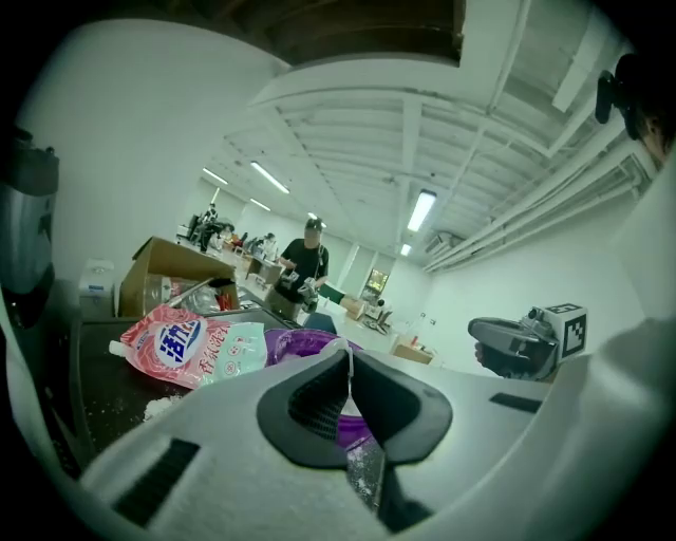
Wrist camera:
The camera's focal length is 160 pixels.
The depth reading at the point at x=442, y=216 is 2.3 metres.
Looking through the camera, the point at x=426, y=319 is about 4.0 metres away.
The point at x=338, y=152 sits 2.0 metres from the camera.
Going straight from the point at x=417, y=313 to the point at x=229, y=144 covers 6.4 metres.
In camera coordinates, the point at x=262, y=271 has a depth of 4.3 metres.
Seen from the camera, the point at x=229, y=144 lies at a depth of 2.4 metres.
